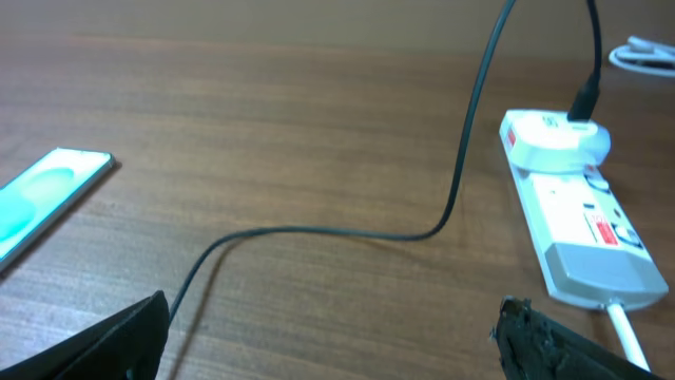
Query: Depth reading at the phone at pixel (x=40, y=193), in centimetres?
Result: 28.2 cm
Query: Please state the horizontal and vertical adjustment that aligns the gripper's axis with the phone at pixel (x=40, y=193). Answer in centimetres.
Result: Left by 24.6 cm and down by 4.9 cm
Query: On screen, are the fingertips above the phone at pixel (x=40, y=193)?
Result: No
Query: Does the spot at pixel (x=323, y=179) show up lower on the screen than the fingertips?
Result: No
